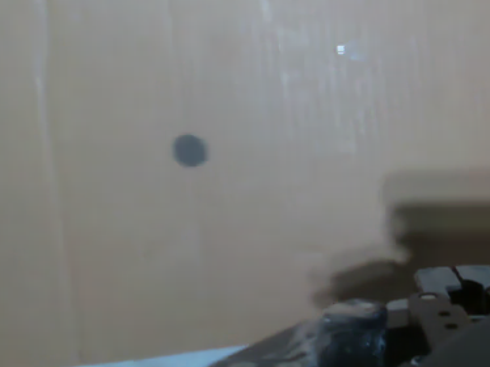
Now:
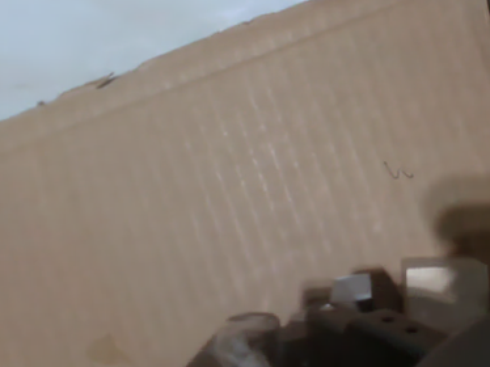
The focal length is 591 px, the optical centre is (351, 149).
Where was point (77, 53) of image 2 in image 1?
out of view
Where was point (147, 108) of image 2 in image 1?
out of view
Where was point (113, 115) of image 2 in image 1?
out of view
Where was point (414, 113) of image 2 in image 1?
out of view
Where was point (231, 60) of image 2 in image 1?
out of view
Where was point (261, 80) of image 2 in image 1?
out of view
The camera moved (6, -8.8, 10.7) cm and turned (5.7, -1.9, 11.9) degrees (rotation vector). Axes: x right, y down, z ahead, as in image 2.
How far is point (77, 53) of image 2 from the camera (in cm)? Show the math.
Same point in image 1: out of view, so can't triangulate
Estimated depth ≈ 25.3 cm
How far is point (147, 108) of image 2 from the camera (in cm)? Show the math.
Same point in image 1: out of view, so can't triangulate
Estimated depth ≈ 24.9 cm
